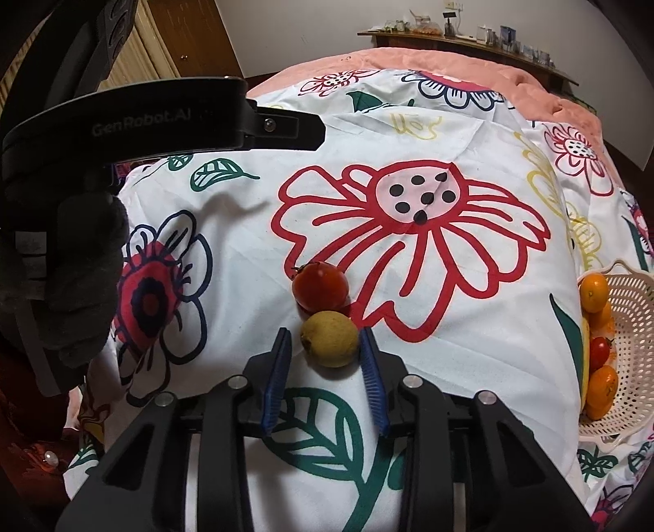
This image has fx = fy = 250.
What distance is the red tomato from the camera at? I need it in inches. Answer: 5.1 inches
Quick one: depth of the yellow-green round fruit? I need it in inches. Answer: 4.4 inches
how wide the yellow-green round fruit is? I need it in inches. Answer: 1.1 inches
